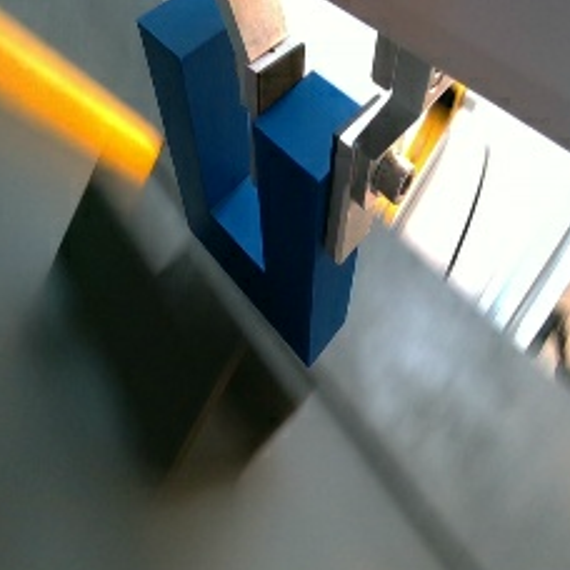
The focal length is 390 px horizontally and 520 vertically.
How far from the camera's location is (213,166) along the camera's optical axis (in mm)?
182

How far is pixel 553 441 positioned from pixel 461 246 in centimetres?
22.3

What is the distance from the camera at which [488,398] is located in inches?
14.65

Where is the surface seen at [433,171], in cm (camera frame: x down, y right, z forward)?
(-12.3, 21.4, 56.3)

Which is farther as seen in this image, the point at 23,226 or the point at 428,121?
the point at 428,121

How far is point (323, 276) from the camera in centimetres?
15.2

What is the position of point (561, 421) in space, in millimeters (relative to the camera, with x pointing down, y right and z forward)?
(95, 258, 364)

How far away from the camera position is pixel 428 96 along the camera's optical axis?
0.097 meters

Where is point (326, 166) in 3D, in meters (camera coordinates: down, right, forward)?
(-0.027, 0.013, 0.119)

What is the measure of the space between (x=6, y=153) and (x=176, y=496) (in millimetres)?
220

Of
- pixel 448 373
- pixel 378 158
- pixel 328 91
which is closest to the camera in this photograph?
pixel 378 158

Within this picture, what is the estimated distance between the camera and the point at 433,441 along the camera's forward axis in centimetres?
34.7

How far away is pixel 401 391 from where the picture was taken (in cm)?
37.2

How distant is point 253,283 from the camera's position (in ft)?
0.622

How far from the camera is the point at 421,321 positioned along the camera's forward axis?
1.370 feet

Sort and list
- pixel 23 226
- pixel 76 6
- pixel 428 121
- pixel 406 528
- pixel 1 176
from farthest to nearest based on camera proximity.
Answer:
pixel 428 121 → pixel 76 6 → pixel 406 528 → pixel 1 176 → pixel 23 226

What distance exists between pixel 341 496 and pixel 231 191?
159 mm

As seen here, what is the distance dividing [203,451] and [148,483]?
0.038 meters

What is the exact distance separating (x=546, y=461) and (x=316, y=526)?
25.3cm

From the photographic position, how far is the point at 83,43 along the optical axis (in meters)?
0.453

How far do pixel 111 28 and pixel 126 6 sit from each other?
4.1 centimetres

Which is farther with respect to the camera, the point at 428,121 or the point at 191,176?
the point at 428,121
